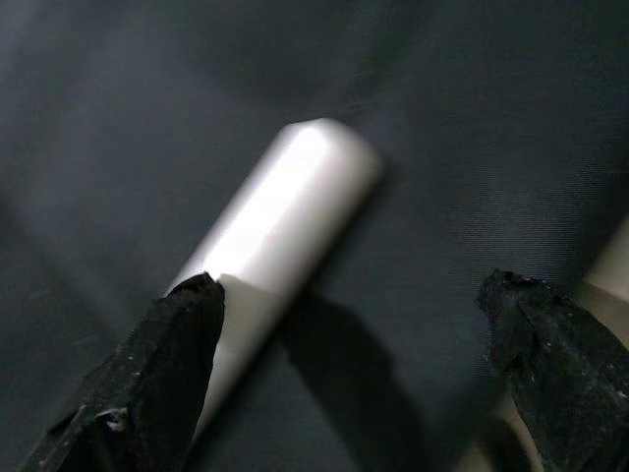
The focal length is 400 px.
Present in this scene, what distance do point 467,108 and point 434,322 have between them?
68 mm

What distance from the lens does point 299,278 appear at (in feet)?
0.413

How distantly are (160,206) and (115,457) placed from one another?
0.407ft

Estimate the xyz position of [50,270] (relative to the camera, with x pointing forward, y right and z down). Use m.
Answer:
(0.198, -0.132, 0.020)

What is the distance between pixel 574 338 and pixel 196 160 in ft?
0.478

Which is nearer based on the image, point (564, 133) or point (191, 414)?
point (191, 414)

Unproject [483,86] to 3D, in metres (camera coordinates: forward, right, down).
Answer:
(0.127, 0.054, -0.047)

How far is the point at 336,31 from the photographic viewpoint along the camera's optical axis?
0.148 m

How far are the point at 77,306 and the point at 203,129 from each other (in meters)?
0.100

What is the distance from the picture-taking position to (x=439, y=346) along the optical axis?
4.61 inches

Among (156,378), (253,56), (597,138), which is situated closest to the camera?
(156,378)

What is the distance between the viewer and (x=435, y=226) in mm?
124

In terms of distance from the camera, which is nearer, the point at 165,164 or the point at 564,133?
the point at 564,133

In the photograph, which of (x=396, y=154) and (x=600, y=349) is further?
(x=396, y=154)

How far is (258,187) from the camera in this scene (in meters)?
0.125

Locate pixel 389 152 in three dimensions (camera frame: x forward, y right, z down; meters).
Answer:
(0.134, 0.025, -0.026)

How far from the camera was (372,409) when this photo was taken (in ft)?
0.396

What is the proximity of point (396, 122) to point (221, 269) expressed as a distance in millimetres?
76

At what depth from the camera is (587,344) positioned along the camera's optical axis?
7.1 cm

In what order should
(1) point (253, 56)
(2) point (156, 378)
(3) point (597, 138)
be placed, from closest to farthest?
(2) point (156, 378), (3) point (597, 138), (1) point (253, 56)

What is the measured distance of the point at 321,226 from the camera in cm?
12.3

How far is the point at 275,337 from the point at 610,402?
0.094 meters

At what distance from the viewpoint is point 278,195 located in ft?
0.395
